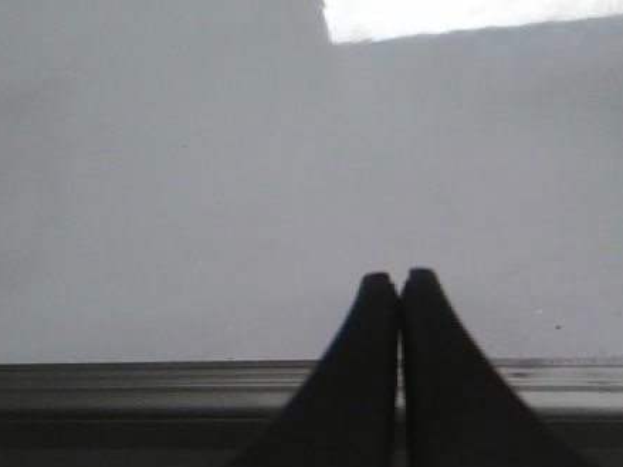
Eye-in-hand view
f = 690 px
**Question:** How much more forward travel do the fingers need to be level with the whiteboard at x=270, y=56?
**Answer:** 8.1 inches.

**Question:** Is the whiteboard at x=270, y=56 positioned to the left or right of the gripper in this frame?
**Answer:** Left.

